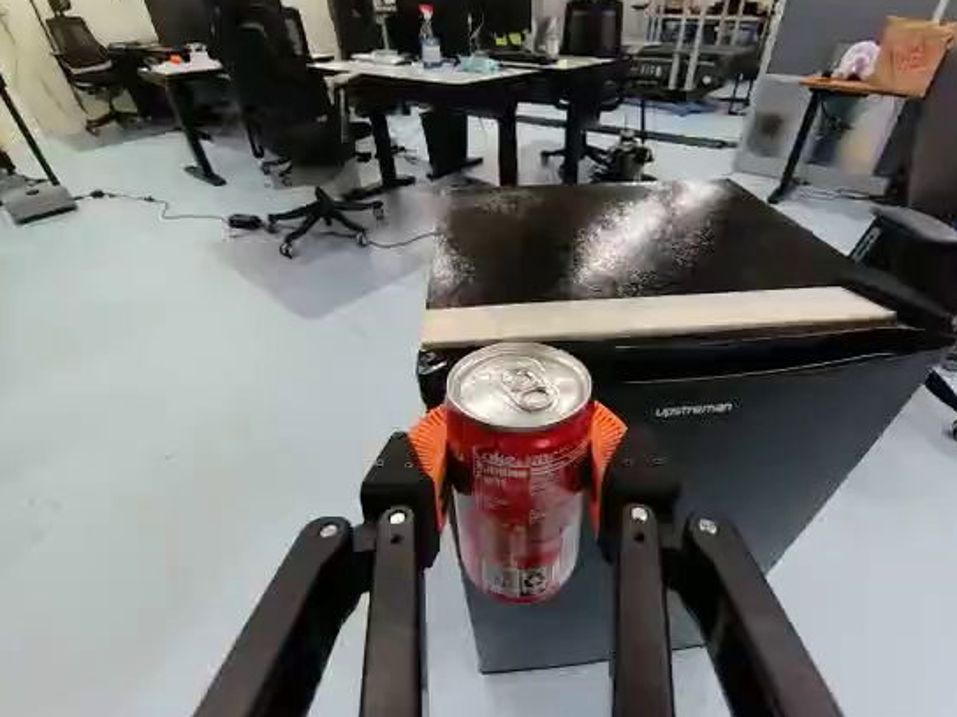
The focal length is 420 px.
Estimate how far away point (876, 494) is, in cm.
112.1
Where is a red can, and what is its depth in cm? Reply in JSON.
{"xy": [521, 398], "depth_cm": 14.4}
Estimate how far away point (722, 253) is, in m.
0.478
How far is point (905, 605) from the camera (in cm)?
90.2
